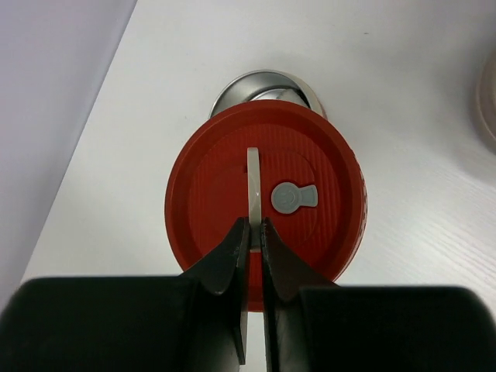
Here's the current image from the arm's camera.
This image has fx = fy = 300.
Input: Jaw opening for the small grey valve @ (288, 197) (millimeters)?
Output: 14 mm, roughly.
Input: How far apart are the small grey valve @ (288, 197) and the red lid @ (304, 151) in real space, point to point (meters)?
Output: Approximately 0.027 m.
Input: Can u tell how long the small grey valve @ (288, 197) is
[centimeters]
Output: Roughly 2.4 cm.
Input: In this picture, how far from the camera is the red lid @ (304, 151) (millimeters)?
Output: 165 mm from the camera.
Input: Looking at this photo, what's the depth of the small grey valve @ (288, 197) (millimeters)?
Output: Roughly 160 mm from the viewpoint.
